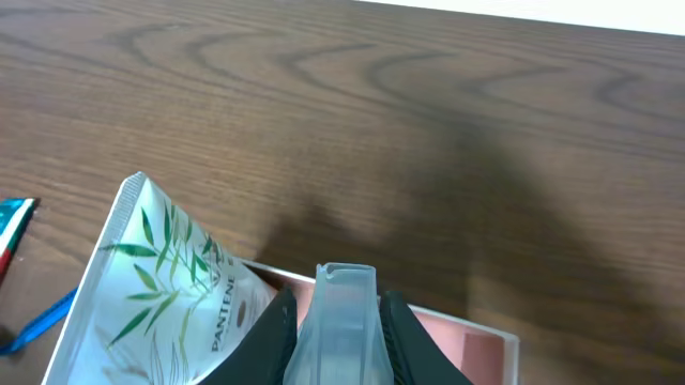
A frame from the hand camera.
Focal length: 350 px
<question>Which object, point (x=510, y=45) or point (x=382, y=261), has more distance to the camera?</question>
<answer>point (x=510, y=45)</answer>
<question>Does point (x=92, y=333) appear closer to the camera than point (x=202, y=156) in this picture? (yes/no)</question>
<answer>yes</answer>
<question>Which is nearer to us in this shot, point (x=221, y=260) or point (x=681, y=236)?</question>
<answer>point (x=221, y=260)</answer>
